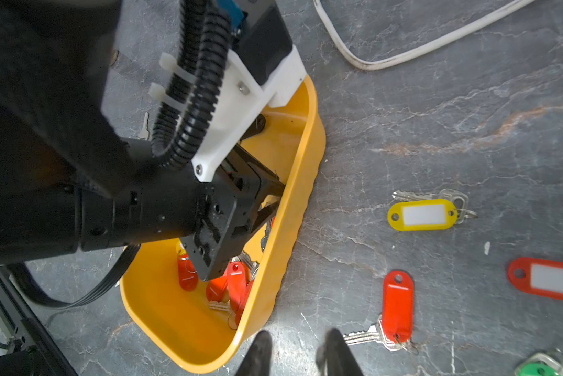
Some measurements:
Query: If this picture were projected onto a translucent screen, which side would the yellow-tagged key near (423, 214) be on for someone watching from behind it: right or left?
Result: Left
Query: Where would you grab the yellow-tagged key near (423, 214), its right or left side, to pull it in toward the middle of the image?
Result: Left
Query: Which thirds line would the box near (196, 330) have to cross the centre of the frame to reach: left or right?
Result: Right
